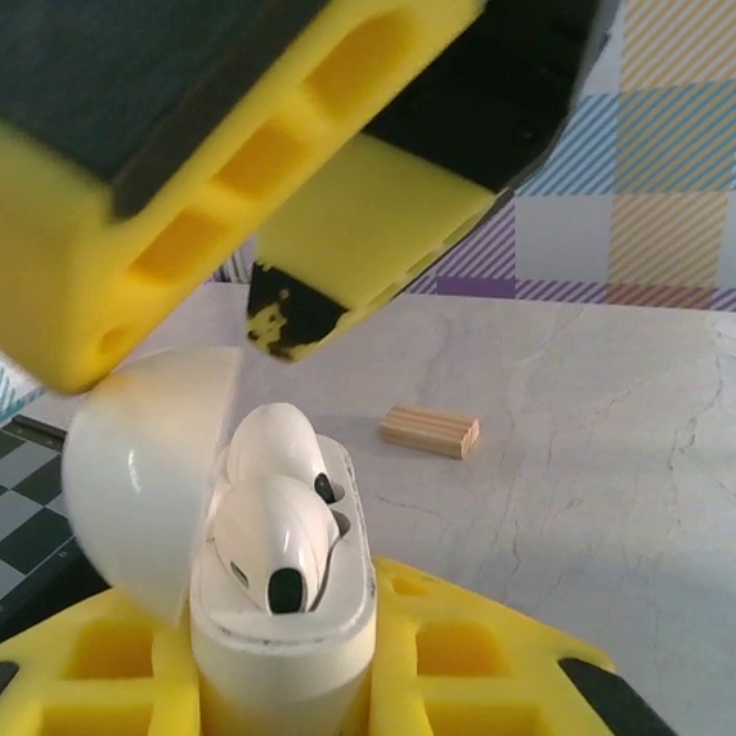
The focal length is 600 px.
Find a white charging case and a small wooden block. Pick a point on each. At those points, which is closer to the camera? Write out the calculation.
White charging case: at (276, 652), depth: about 5.5 cm
Small wooden block: at (428, 431), depth: about 39.7 cm
Comparison: 5.5 < 39.7
Answer: white charging case
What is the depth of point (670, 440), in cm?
36.6
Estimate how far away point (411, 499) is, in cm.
36.8
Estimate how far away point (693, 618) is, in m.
0.267
